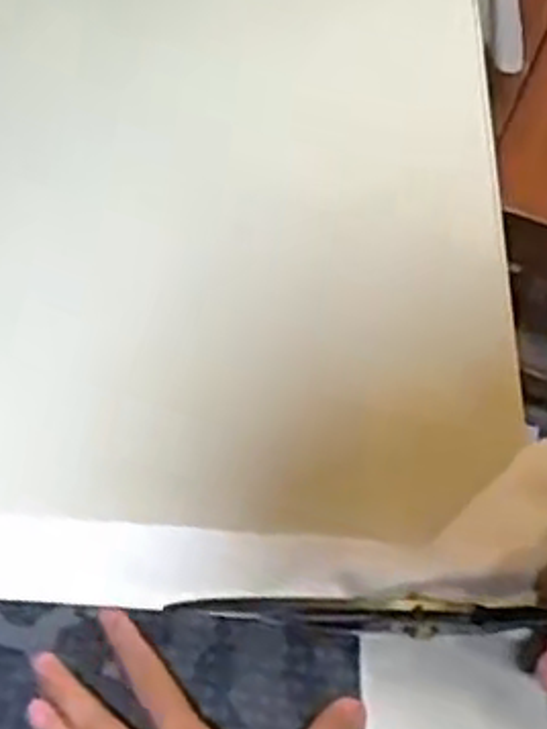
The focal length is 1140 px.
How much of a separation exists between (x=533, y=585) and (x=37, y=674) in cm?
24.1

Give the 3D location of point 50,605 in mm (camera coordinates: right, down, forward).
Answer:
(-109, 116, 556)

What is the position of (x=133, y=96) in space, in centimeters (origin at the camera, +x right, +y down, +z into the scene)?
(-10.3, -19.7, 82.2)

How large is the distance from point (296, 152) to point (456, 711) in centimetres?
44.6

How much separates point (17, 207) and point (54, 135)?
6.1cm

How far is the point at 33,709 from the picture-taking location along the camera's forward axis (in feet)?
1.742

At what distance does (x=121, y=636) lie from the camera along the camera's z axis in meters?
0.545

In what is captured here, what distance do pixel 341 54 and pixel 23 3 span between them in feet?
0.749

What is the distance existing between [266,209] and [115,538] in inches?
14.67

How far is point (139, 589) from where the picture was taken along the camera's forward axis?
557mm

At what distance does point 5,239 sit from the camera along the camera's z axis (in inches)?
33.21

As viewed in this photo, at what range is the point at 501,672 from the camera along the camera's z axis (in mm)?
551

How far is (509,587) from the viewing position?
568mm

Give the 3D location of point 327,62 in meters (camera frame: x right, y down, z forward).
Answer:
(0.039, -0.218, 0.811)

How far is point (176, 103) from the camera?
0.829m

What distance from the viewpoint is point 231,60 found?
2.649 feet

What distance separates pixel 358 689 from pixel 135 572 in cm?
11.9

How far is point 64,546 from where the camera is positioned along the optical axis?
56.9cm
